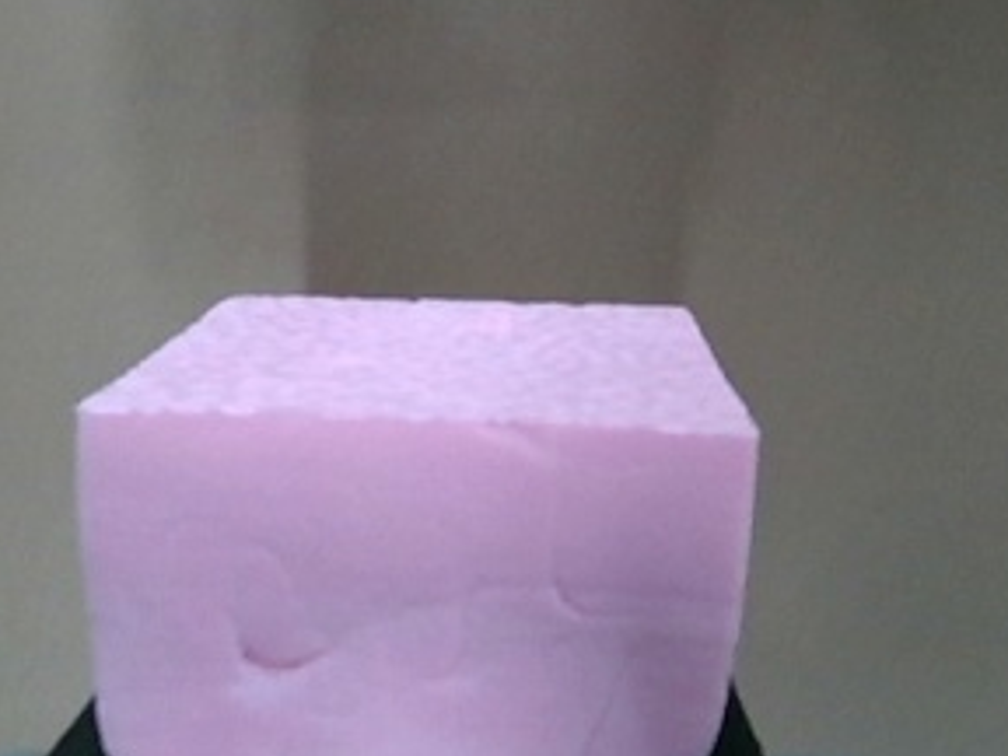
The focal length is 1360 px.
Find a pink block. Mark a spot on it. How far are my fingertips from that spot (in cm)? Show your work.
Where the fingertips would meet: pixel (426, 737), depth ≈ 16.4 cm
Pink block: pixel (418, 551), depth ≈ 11.8 cm
Ahead = object depth − fingertip depth = 11.8 − 16.4 = -4.6 cm
Right of the fingertips ≈ 0.2 cm
Down from the fingertips ≈ -3.4 cm
Straight-line distance = √(ahead² + right² + down²) = √((-4.6)² + 0.2² + (-3.4)²) = 5.7 cm
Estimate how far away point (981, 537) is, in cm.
22.8
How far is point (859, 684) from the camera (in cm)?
23.2
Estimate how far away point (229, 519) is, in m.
0.118
